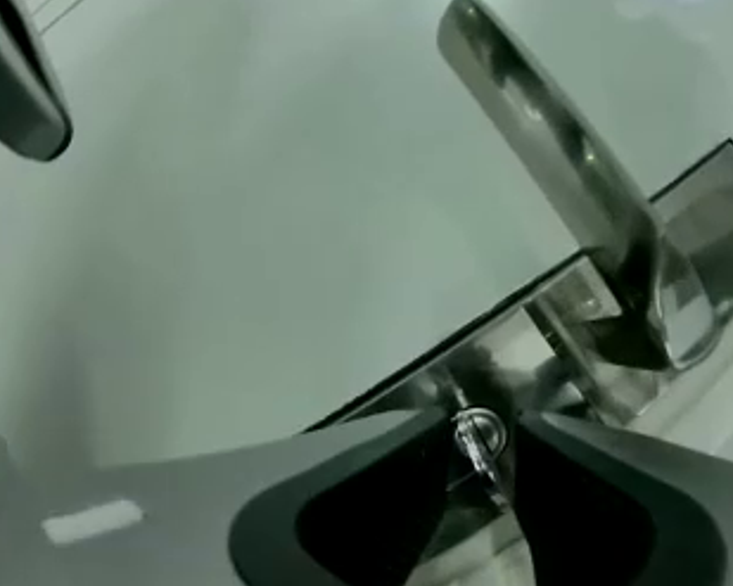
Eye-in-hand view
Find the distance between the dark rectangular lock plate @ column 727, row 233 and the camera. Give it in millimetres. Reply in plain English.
It's 112mm away.
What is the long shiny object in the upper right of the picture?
A metal lever handle
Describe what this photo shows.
A close-up view shows a shiny metal lever handle on a reflective plate, set against a pale grey-green surface. Below the handle there is a lock with a key in it. The dark, rounded fingers of a gripper reach in from the bottom edge, on either side of the key.
